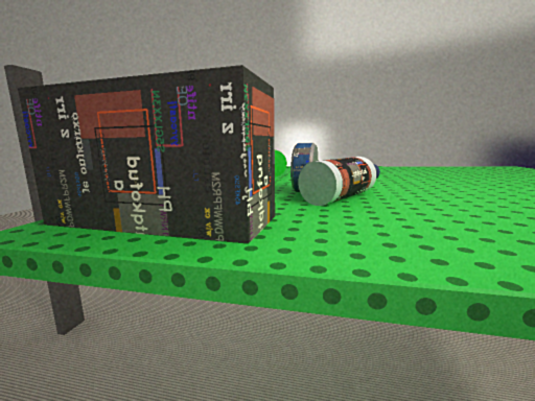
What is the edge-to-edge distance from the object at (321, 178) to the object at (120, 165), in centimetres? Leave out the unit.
8.0
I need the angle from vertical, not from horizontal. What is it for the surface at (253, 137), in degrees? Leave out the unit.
0
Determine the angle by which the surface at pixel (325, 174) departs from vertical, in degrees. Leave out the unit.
0
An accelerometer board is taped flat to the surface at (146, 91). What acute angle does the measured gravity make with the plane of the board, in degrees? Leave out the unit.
0
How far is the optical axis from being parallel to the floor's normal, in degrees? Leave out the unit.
78
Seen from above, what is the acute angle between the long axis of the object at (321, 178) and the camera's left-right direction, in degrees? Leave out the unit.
47
